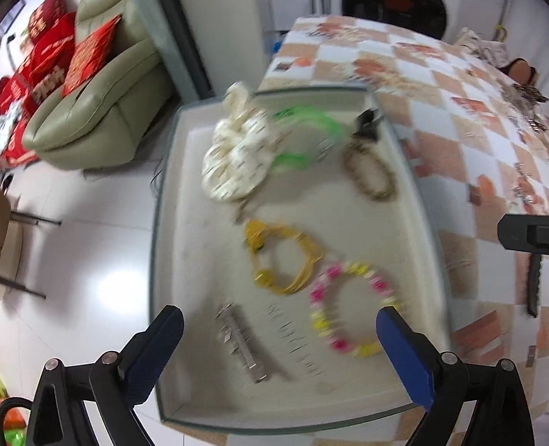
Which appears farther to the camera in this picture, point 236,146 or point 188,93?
point 188,93

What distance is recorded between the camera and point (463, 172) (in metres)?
0.200

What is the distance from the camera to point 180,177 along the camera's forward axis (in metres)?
0.223

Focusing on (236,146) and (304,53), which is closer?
(236,146)

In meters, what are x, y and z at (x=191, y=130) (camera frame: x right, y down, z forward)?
(-0.097, -0.110, 0.251)

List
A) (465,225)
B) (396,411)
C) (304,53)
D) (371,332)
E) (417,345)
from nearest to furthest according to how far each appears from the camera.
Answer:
(417,345) < (396,411) < (371,332) < (465,225) < (304,53)

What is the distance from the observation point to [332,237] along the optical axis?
18.3 centimetres

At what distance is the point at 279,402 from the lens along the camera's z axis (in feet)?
0.446

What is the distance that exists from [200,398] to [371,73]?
0.429 m

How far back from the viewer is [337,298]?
0.163 metres

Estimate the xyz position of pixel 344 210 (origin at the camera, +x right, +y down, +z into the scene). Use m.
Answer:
(0.058, -0.011, 0.191)

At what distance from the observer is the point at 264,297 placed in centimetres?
16.8

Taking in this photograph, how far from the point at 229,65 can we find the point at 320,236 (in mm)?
975

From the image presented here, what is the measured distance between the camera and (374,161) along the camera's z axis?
20.9cm

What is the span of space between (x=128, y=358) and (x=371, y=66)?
41.7cm

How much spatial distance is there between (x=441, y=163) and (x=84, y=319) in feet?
4.168

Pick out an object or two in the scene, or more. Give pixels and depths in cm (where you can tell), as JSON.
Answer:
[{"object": "yellow hair tie", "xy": [256, 233]}, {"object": "cream dotted scrunchie", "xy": [235, 162], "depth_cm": 17.9}, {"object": "shallow grey tray", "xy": [200, 265], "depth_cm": 18.4}, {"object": "green bangle", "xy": [296, 159]}, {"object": "sofa", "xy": [96, 104]}, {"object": "braided brown bracelet", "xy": [377, 195]}]

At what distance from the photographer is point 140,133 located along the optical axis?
824mm
